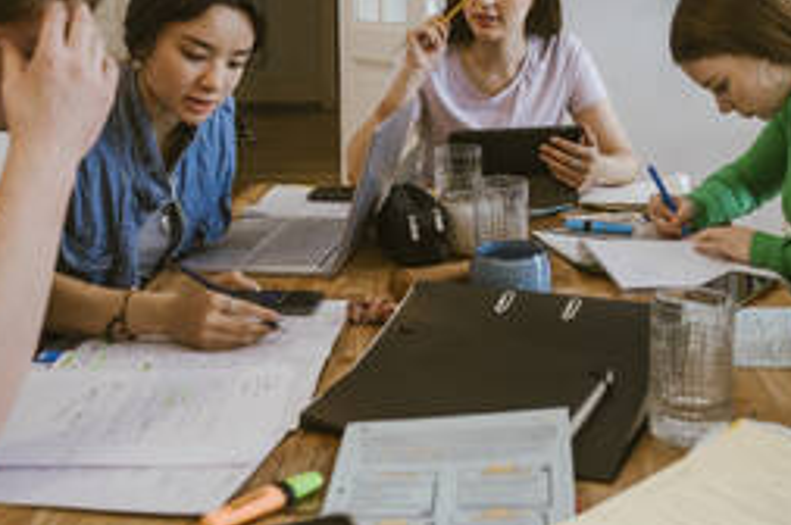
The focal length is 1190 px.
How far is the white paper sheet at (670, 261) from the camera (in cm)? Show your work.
Edges: (606, 275), (778, 275)
Actual size parallel to the image plane: about 24.7 cm
Size in pixels = 778 - 606 = 172 px
Depth = focal length * actual size / size in pixels = 1190 * 24.7 / 172 = 170.9 cm
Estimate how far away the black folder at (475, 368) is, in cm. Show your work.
Edges: (337, 379), (643, 433)
Actual size parallel to the image plane: about 32.0 cm
Size in pixels = sqrt((643 - 337)^2 + (433 - 379)^2) = 311 px
Depth = focal length * actual size / size in pixels = 1190 * 32.0 / 311 = 122.4 cm
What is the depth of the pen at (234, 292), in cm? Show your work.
Edges: (180, 266), (277, 324)
Actual size parallel to the image plane: about 15.9 cm
Size in pixels = sqrt((277 - 180)^2 + (324 - 266)^2) = 113 px
Depth = focal length * actual size / size in pixels = 1190 * 15.9 / 113 = 167.4 cm
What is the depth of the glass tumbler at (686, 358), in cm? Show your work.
Edges: (692, 289), (688, 447)
Actual size parallel to the image plane: about 14.9 cm
Size in pixels = sqrt((692 - 688)^2 + (447 - 289)^2) = 158 px
Depth = focal length * actual size / size in pixels = 1190 * 14.9 / 158 = 112.2 cm
